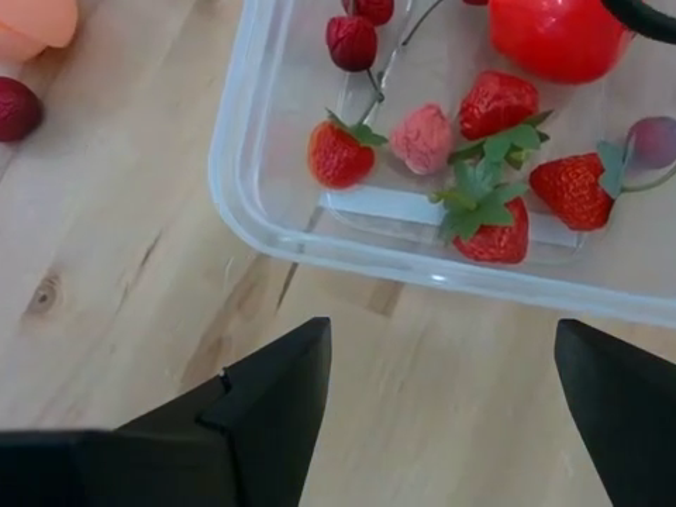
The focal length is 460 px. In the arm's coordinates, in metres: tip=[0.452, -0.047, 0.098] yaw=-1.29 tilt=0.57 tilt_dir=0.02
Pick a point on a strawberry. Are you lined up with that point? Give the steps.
Strawberry: pixel (499, 106)
Where the gripper would land: (396, 342)
Error right in the image ≈ 0.036 m
Error up in the image ≈ 0.091 m
Image right, in the arm's axes = (cos(yaw), sin(yaw)) = (cos(-1.29), sin(-1.29)) = (0.277, -0.961)
Image up, in the arm's axes = (-sin(yaw), cos(yaw)) = (0.961, 0.277)
Move = error right × image right + error up × image up = 0.036 × (0.277, -0.961) + 0.091 × (0.961, 0.277) = (0.097, -0.009) m
Target = tip + move = (0.452, -0.047) + (0.097, -0.009) = (0.549, -0.056) m
Length of the move = √(0.097² + (-0.009)²) = 0.097 m
Lined up (within 0.02 m)? 0.097 ≥ 0.02, so no
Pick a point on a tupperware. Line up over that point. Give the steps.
Tupperware: pixel (671, 269)
Where the gripper would land: (396, 342)
Error right in the image ≈ 0.126 m
Error up in the image ≈ 0.032 m
Image right, in the arm's axes = (cos(yaw), sin(yaw)) = (cos(-1.29), sin(-1.29)) = (0.277, -0.961)
Image up, in the arm's axes = (-sin(yaw), cos(yaw)) = (0.961, 0.277)
Move = error right × image right + error up × image up = 0.126 × (0.277, -0.961) + 0.032 × (0.961, 0.277) = (0.066, -0.112) m
Target = tip + move = (0.452, -0.047) + (0.066, -0.112) = (0.518, -0.159) m
Length of the move = √(0.066² + (-0.112)²) = 0.130 m
Lined up before the move (within 0.02 m)? 0.130 ≥ 0.02, so no
